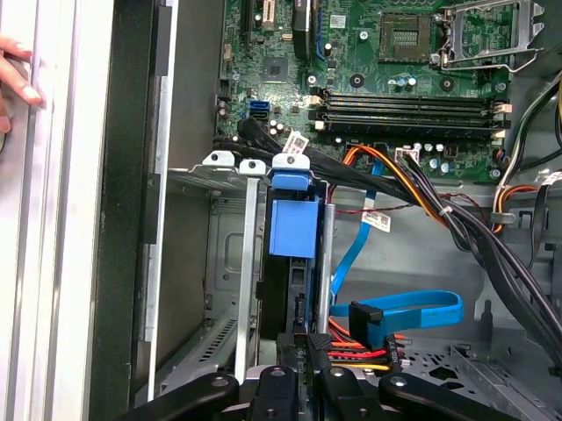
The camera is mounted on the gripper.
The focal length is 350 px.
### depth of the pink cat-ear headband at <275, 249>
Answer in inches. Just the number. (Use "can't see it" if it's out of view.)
can't see it

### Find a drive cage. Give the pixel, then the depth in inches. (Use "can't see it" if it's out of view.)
<230, 264>, 12.6 in

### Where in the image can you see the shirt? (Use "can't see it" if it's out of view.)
can't see it

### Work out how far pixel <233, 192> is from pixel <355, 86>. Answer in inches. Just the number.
5.6

